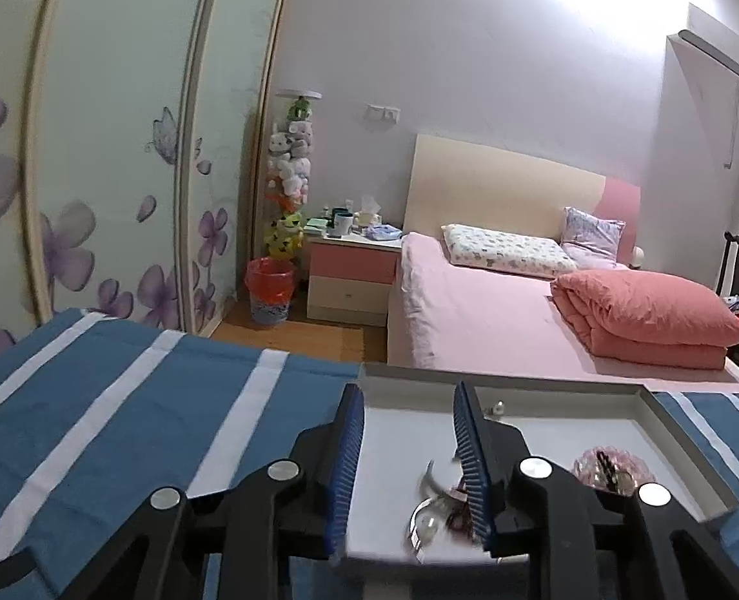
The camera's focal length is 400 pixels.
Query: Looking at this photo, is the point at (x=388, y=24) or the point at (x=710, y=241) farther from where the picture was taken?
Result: The point at (x=710, y=241)
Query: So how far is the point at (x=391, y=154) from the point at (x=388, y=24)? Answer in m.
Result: 0.77 m
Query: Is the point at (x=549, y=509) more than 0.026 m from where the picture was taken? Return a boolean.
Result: True
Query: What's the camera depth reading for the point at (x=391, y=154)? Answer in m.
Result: 2.10 m
